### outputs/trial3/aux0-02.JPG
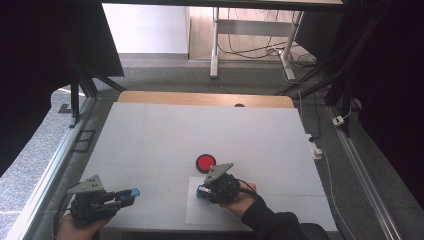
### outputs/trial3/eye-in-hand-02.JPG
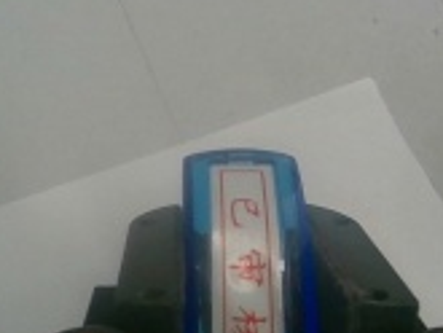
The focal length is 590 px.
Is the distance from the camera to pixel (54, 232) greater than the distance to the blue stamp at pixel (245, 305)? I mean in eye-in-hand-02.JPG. Yes.
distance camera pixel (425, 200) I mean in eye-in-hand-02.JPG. 15.4 centimeters.
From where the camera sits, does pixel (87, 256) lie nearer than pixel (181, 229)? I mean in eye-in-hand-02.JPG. No.
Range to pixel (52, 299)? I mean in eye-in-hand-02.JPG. 13.7 centimeters.
